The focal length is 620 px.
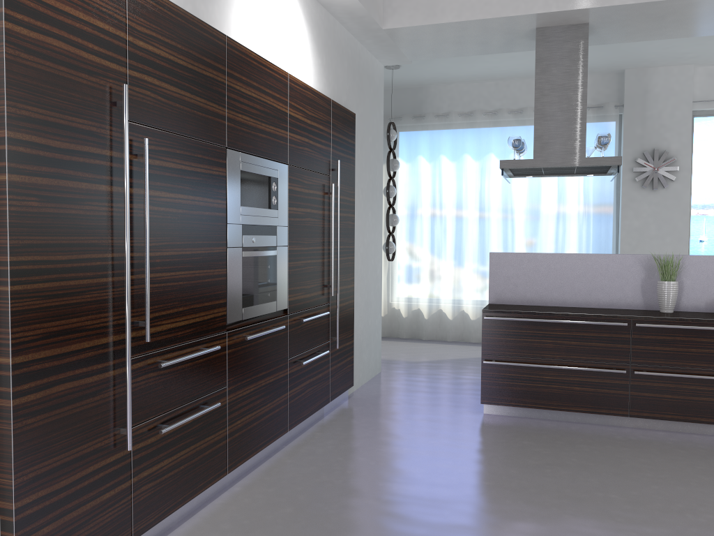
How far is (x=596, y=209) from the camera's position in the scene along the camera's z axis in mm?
7831

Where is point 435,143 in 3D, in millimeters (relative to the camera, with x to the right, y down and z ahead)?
(1068, -1695, 8421)

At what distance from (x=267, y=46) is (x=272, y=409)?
2304 millimetres

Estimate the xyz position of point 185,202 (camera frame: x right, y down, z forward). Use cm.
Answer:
(-83, -32, 299)

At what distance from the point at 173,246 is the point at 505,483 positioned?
230cm

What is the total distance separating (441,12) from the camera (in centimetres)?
513

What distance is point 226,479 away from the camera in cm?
353

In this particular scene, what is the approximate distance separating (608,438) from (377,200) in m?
3.12

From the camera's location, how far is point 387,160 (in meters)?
7.43

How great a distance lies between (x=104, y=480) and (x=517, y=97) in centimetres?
715

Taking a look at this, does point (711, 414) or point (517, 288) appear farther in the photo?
point (517, 288)

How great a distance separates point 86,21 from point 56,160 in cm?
57

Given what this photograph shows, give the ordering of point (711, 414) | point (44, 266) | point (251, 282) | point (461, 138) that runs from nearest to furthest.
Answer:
point (44, 266), point (251, 282), point (711, 414), point (461, 138)

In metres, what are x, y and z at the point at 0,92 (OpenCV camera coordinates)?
(-1.16, -0.57, 2.02)

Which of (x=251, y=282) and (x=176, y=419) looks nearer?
(x=176, y=419)

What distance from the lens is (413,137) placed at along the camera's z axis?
8519 mm

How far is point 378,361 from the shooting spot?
6.49 meters

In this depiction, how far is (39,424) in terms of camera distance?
2176mm

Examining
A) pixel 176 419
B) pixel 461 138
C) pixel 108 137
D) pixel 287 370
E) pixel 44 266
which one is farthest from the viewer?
pixel 461 138

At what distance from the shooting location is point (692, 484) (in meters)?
3.60

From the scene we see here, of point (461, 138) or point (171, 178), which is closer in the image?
point (171, 178)

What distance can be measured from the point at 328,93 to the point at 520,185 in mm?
3966

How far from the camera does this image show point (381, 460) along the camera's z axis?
3.94 m
